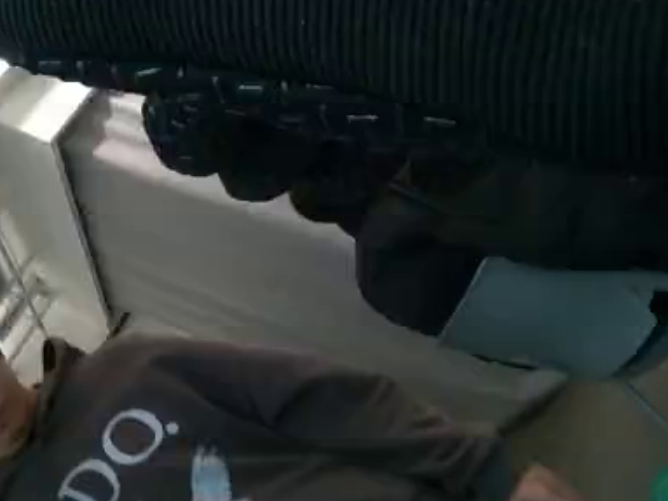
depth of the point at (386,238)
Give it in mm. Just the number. 1468
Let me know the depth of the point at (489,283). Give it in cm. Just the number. 133.3
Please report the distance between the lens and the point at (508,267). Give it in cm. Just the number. 130.6
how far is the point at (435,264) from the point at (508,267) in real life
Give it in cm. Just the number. 15.3
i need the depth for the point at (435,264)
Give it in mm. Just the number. 1405
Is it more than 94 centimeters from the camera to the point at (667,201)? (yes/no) Yes.
